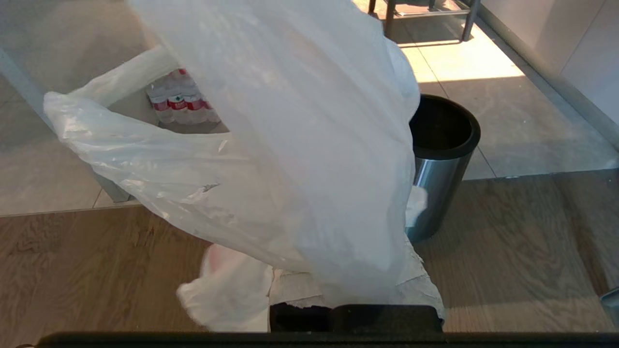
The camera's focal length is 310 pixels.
1. quick q: point (49, 218) under 500 millimeters from the cam? Yes or no?
no
2. Can you tell if the steel bin at pixel (442, 159) is closer to the camera than point (555, 21)? Yes or no?
yes
3. Depth of point (449, 31) from the viewer?
1624 millimeters
4. Who's closer to the camera, point (176, 256) or point (555, 161)?
point (176, 256)
5. does the camera sit more than 500 millimeters from point (514, 124)
Yes or no?
yes
